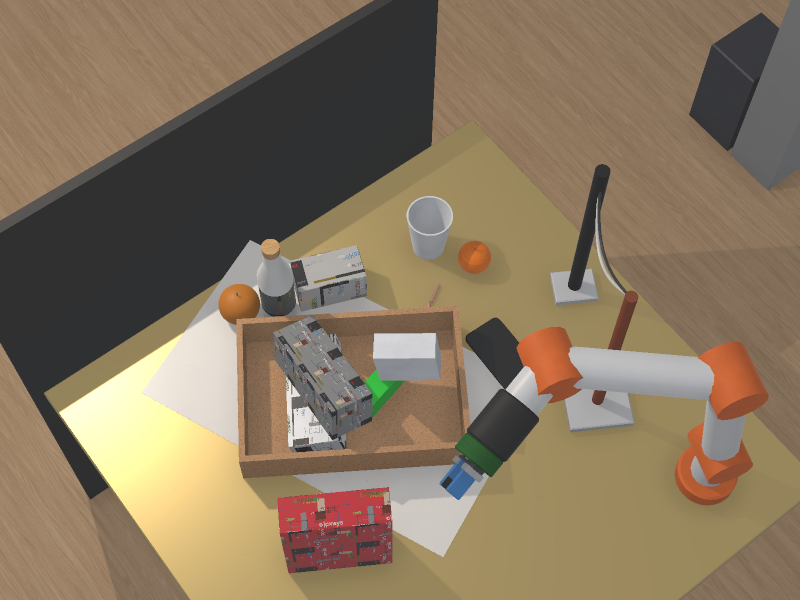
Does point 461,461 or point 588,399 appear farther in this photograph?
point 588,399

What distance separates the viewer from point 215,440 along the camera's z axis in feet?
7.598

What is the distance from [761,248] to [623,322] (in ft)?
4.925

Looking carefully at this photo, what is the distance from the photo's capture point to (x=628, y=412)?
232.8cm

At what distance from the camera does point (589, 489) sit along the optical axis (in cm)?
227.9

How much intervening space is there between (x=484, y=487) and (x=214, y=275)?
76.0cm

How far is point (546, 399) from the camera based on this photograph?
1934 millimetres

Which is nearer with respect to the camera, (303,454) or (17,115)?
(303,454)

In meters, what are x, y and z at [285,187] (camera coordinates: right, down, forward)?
(-0.220, -0.216, 2.638)

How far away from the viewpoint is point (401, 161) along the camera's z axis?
2867 mm

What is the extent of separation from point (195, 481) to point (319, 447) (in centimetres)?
21.5

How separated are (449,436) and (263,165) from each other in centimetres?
62.0

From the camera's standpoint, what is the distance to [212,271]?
106.27 inches

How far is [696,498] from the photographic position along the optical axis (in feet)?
7.378

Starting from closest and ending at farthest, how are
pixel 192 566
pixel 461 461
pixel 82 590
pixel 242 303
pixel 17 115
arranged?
1. pixel 461 461
2. pixel 192 566
3. pixel 242 303
4. pixel 82 590
5. pixel 17 115

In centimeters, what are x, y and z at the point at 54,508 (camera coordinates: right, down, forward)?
(-78.3, 47.3, 311.0)

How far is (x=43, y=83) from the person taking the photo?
12.027 ft
